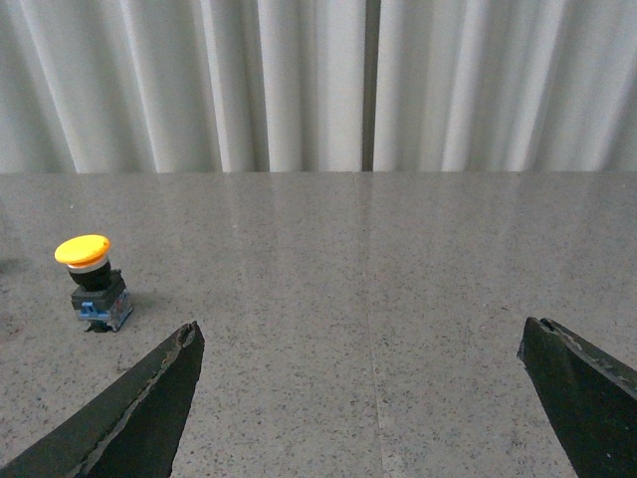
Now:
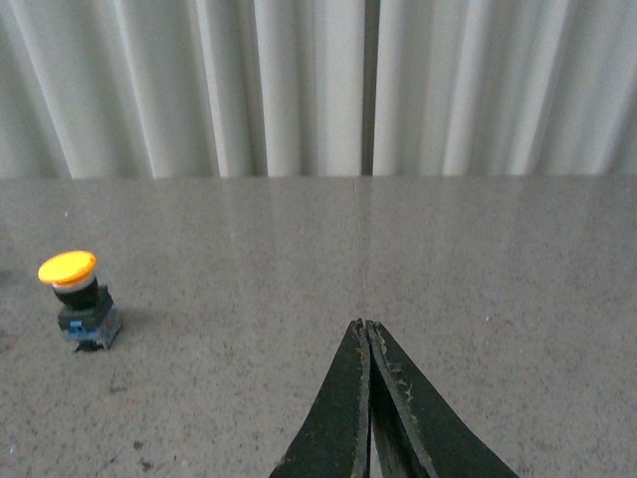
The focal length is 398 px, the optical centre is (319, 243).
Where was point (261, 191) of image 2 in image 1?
[263, 186]
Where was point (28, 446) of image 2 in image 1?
[39, 421]
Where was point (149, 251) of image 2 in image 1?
[154, 241]
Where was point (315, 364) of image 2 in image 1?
[315, 347]
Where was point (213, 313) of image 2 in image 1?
[216, 299]
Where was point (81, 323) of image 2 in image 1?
[92, 304]
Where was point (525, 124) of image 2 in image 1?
[522, 121]
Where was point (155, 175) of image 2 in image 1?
[159, 170]
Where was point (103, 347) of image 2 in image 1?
[112, 328]
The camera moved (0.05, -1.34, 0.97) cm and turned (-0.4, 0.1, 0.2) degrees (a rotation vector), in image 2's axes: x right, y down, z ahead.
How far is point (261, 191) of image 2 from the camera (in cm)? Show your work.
In image 1: (263, 186)
Lens distortion: small
With the camera's turn undone = (263, 186) rotated by (0.4, -0.1, -0.2) degrees = (262, 183)
Shift in y = 183 - 191 = -8 px, too small to triangulate
Depth by eye: about 60.2 cm
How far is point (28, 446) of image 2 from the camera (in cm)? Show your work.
In image 1: (39, 421)
Lens distortion: small
With the camera's turn undone = (39, 421) rotated by (0.4, -0.1, -0.2) degrees = (39, 419)
Shift in y = 419 - 446 = -27 px
Pixels from centre = 419 - 243 = 176 px
Depth = (focal length * move down - pixels from centre * move ahead) / shift = (398 * (-1.34) - 176 * 0.97) / (-27) = (-533.32 - 170.72) / (-27) = -704.04 / (-27) = 26.1 cm
